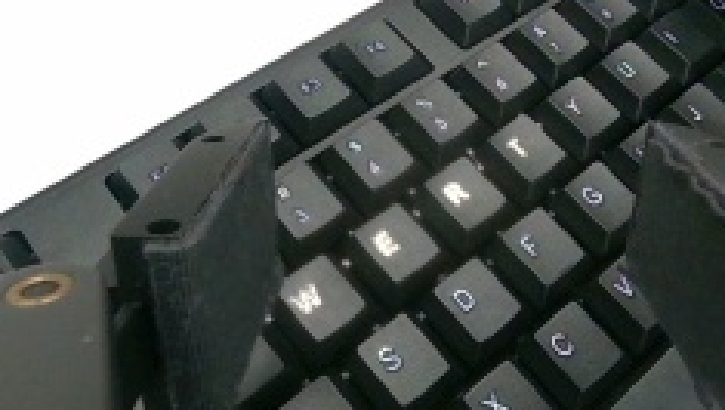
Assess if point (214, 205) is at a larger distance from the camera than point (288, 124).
No
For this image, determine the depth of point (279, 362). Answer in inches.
4.8
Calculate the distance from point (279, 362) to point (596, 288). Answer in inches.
2.5
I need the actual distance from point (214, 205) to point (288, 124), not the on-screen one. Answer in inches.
2.7
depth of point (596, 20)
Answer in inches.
6.5
